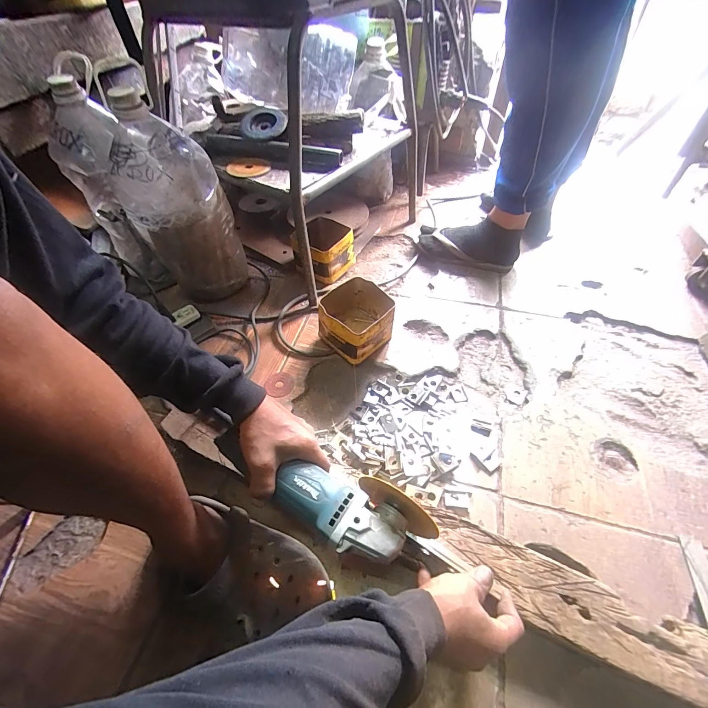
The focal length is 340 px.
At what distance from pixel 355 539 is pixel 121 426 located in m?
0.24

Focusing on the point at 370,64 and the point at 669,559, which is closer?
the point at 669,559

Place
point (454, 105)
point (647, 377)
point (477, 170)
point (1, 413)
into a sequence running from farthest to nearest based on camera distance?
point (477, 170), point (454, 105), point (647, 377), point (1, 413)

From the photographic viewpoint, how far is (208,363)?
36.6cm

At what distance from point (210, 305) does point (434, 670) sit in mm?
735

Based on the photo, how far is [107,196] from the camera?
0.74 m

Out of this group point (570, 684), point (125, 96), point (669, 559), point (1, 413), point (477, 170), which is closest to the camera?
point (1, 413)

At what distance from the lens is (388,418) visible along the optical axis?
0.56 metres

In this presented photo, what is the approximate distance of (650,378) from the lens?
620 mm

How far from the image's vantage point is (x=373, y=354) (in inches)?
25.57

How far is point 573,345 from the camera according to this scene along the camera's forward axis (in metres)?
0.66

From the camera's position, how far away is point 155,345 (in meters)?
0.34

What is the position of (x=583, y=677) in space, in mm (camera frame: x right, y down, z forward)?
(251, 353, 368)

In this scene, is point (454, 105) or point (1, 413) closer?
point (1, 413)

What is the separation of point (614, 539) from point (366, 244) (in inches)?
30.13

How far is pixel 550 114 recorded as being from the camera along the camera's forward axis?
1.667ft

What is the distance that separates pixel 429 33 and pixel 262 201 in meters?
0.54

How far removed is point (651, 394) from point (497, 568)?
1.495 ft

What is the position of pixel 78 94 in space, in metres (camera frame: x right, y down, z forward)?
(-0.454, -0.427, 0.554)

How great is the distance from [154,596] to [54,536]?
0.20 m

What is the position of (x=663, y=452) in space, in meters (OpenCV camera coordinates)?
(0.497, 0.158, 0.540)

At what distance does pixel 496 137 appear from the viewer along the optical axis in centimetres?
110.5

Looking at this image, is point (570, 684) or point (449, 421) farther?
point (449, 421)
